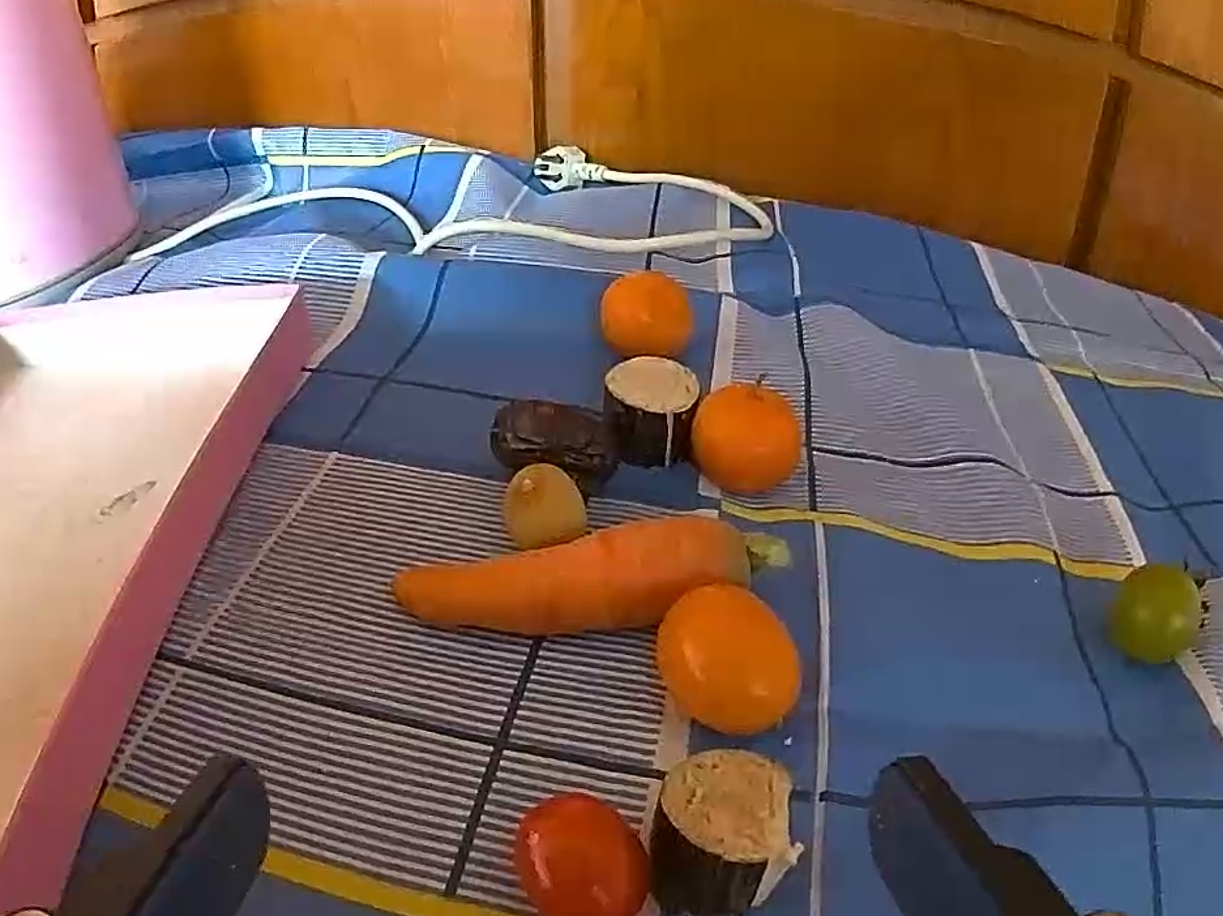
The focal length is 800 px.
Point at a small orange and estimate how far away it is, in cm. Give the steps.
Location: (725, 654)
Opposite edges: (672, 606), (783, 716)
Apparent size = √((783 − 672)² + (716 − 606)²) = 156 px
Real size ≈ 3.8 cm
Distance = focal length × real size ÷ apparent size = 800 × 3.8 ÷ 156 = 19.5 cm
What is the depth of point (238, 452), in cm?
25.2
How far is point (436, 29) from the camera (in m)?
0.452
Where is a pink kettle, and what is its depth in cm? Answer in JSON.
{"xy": [7, 146], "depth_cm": 32.4}
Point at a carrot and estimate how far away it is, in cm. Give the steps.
Location: (616, 577)
Opposite edges: (421, 620), (752, 550)
Apparent size = √((752 − 421)² + (620 − 550)²) = 338 px
Real size ≈ 9.2 cm
Distance = focal length × real size ÷ apparent size = 800 × 9.2 ÷ 338 = 21.8 cm
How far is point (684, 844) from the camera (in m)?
0.147
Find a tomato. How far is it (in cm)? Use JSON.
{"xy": [580, 860], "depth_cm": 14.6}
